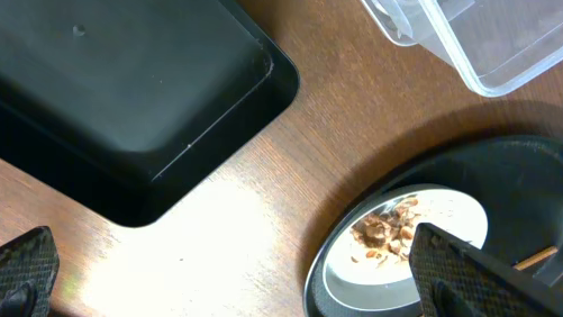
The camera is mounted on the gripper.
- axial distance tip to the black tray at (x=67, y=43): 18 cm
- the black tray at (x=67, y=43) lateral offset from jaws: left by 12 cm
